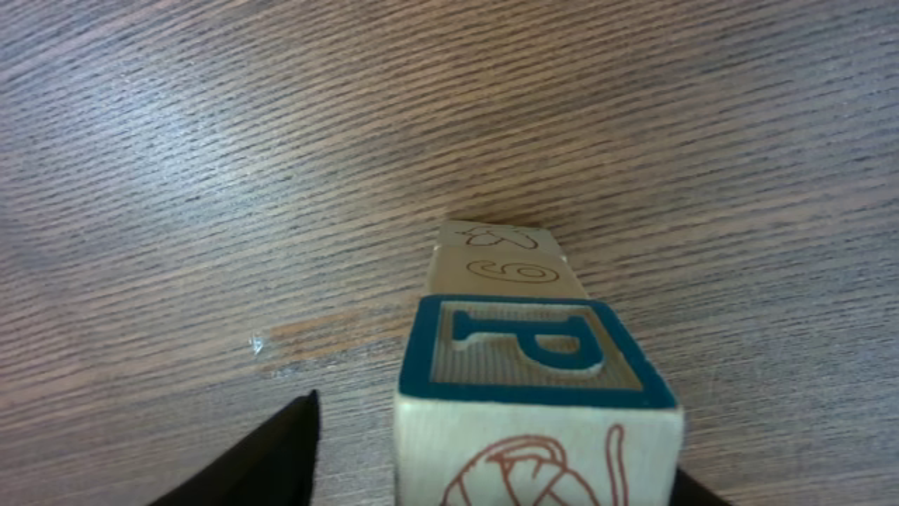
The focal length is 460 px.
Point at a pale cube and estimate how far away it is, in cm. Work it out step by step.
Location: (500, 256)
Opposite edges: (431, 256), (568, 262)
Apparent size = √((568 - 431)² + (262 - 256)²) = 137 px
Actual size ≈ 3.0 cm
Depth = focal length · actual size / apparent size = 460 · 3.0 / 137 = 10.1 cm
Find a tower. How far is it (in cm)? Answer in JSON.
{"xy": [513, 305], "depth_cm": 6.8}
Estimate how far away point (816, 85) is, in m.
0.115
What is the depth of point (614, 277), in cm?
13.3
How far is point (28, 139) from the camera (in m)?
0.135
